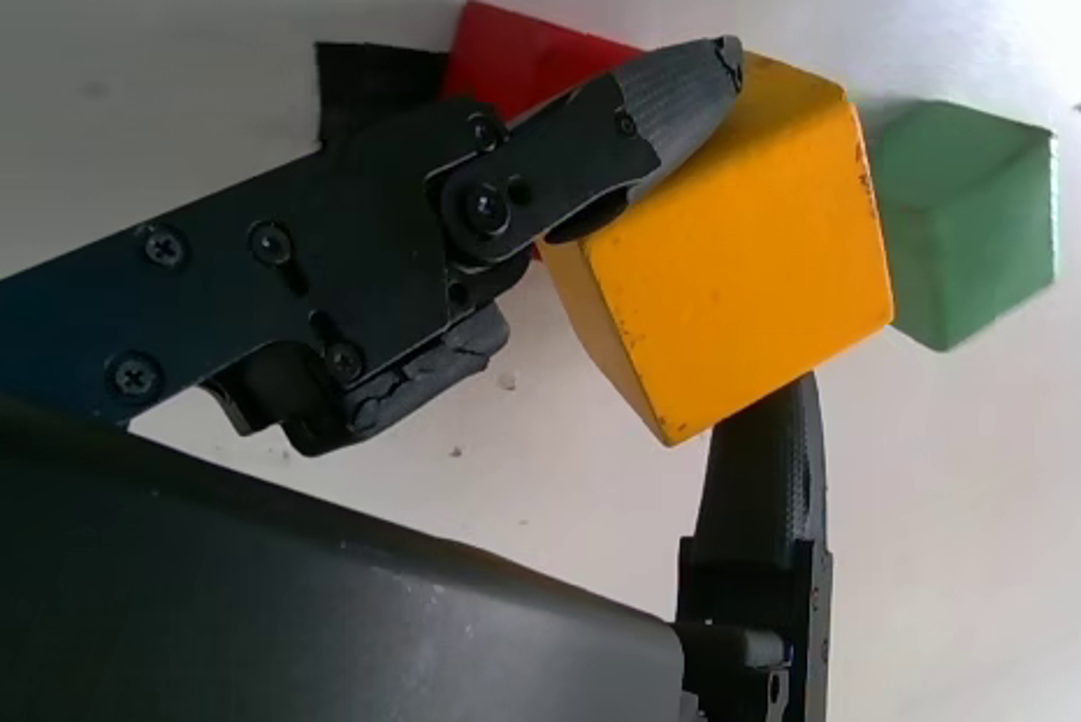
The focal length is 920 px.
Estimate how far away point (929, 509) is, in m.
0.37
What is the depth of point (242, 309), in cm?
8.0
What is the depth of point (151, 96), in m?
0.19
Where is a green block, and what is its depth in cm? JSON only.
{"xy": [966, 177], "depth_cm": 24.7}
